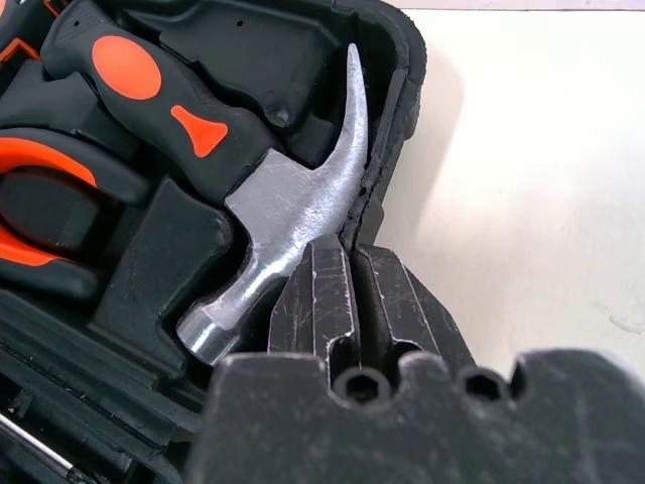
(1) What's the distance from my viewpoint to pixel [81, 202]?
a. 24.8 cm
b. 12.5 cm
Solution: b
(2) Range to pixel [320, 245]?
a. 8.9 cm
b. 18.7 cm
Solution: a
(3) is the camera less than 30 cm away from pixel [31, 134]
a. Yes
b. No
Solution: a
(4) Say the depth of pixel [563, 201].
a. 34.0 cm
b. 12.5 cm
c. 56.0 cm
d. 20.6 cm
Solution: b
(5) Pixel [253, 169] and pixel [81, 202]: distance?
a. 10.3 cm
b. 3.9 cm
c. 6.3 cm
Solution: c
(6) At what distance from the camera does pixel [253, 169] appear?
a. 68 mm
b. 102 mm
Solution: b
